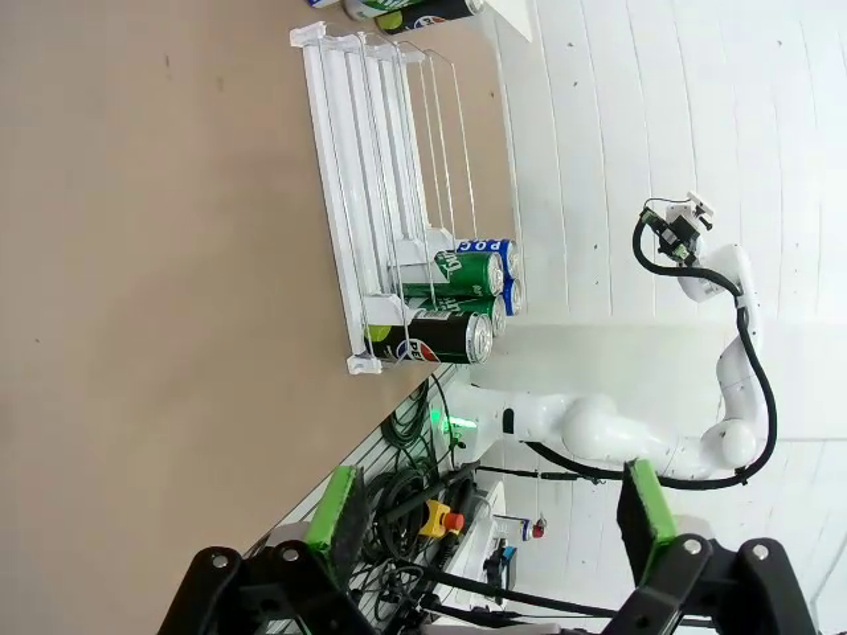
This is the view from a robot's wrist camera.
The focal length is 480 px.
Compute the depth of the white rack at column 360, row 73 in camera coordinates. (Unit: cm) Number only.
51.6
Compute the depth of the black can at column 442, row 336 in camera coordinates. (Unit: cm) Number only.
48.8
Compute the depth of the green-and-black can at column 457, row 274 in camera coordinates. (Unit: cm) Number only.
54.4
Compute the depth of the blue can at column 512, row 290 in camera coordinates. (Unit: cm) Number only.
61.4
